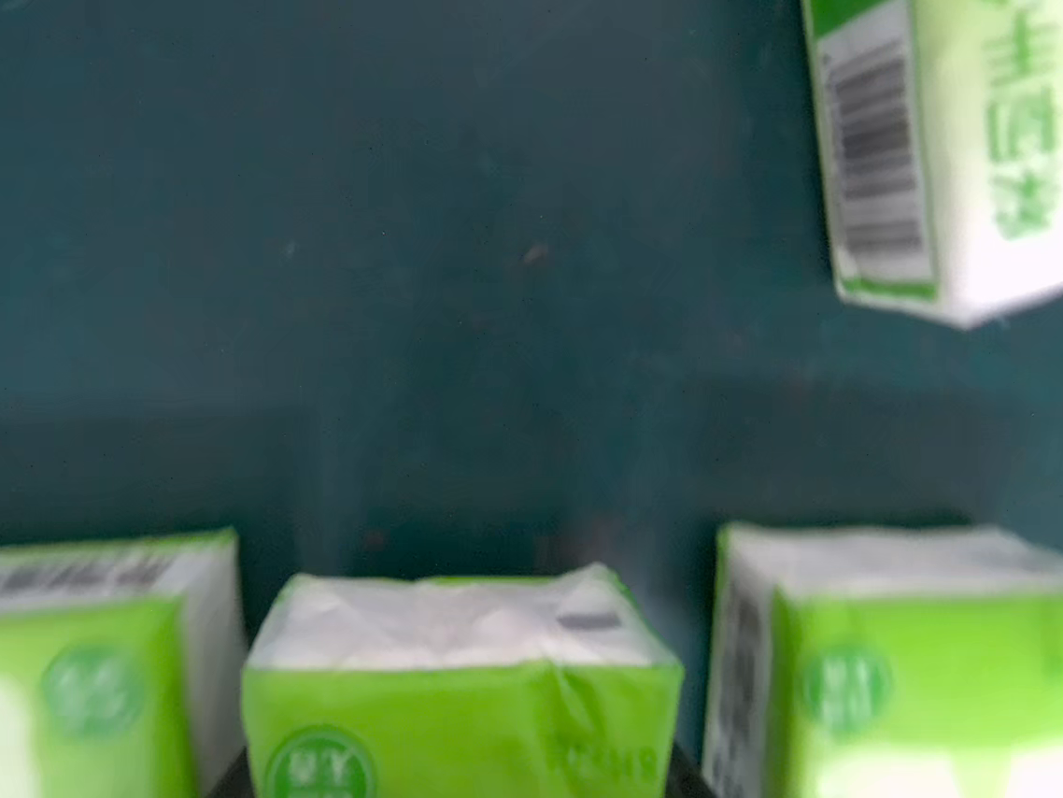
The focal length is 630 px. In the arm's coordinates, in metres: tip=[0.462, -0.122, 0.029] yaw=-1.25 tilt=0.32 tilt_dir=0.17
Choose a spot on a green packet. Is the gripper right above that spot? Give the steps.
Green packet: at (451, 654)
Going straight down, the gripper lands at: (465, 749)
Gap right in the image ≈ -0.002 m
Gap up in the image ≈ 0.026 m
Image right, in the arm's axes = (cos(yaw), sin(yaw)) = (cos(-1.25), sin(-1.25)) = (0.315, -0.949)
Image up, in the arm's axes = (-sin(yaw), cos(yaw)) = (0.949, 0.315)
Move = gap right × image right + gap up × image up = -0.002 × (0.315, -0.949) + 0.026 × (0.949, 0.315) = (0.024, 0.010) m
Target = tip + move = (0.462, -0.122) + (0.024, 0.010) = (0.486, -0.112) m
Length of the move = √(0.024² + 0.010²) = 0.026 m
Lined up (within 0.02 m)? 0.026 ≥ 0.02, so no
